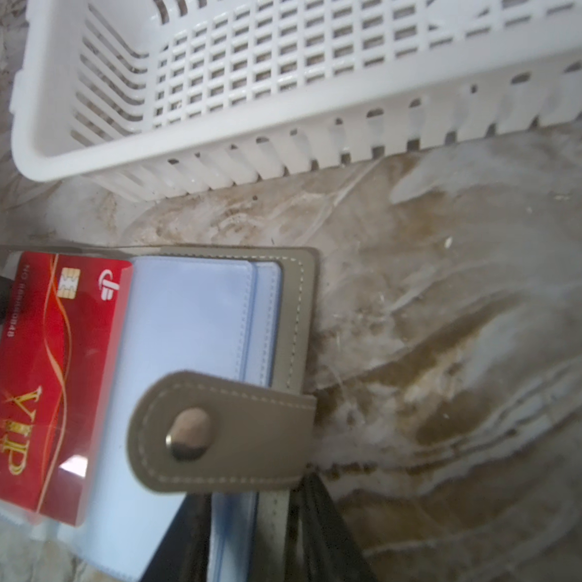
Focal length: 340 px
L/R of the red VIP card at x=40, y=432 w.r.t. gripper = left
the red VIP card approach-axis distance ahead of gripper (m) = 0.027
